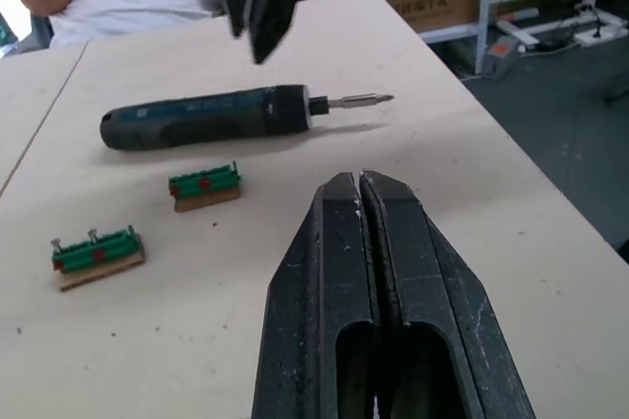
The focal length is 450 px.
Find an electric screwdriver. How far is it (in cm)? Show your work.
Pixel: (280, 108)
Edges: (100, 130), (392, 97)
Apparent span = √((392 − 100)² + (130 − 97)²) = 294 px
Actual span ≈ 23.4 cm
Distance from the camera = focal length × actual span ÷ apparent span = 450 × 23.4 ÷ 294 = 35.8 cm
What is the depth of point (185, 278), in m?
0.25
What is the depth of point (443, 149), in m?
0.31
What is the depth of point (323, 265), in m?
0.07
